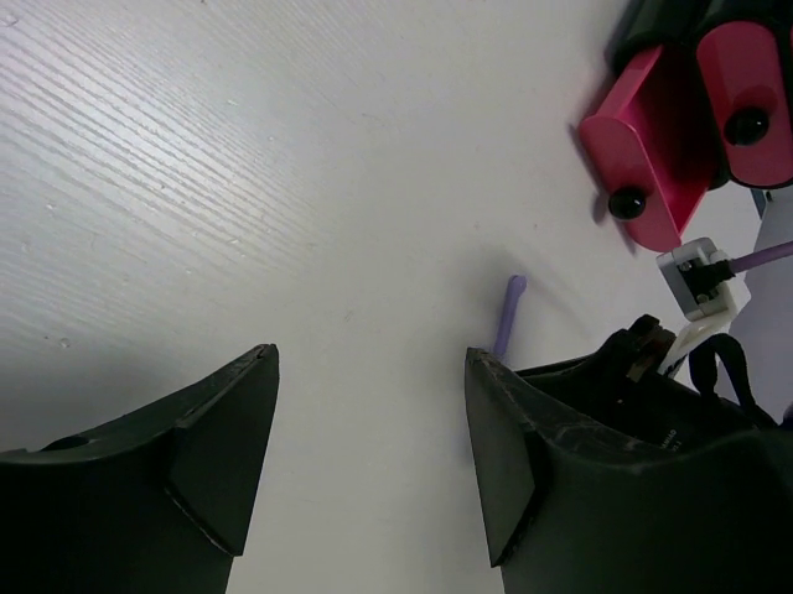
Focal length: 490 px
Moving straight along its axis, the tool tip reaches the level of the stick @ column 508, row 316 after 15.1 centimetres.
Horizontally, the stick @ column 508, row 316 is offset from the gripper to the right.
